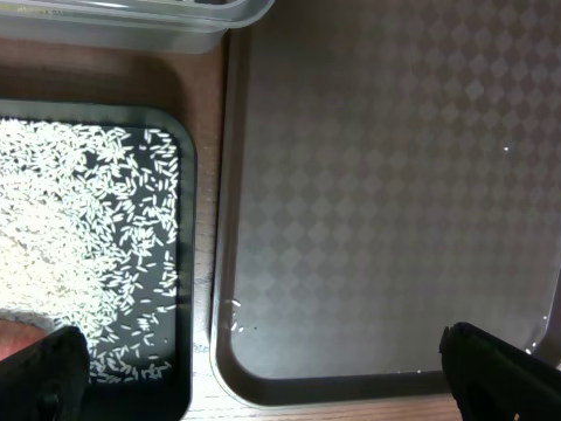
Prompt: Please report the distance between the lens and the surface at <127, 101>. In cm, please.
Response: 21.9

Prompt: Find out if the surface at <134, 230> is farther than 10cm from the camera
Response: Yes

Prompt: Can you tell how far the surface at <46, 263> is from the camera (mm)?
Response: 219

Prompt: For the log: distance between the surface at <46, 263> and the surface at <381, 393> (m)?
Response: 0.252

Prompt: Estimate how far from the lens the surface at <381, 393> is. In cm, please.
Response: 29.1

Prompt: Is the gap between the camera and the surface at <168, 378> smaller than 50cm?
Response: Yes

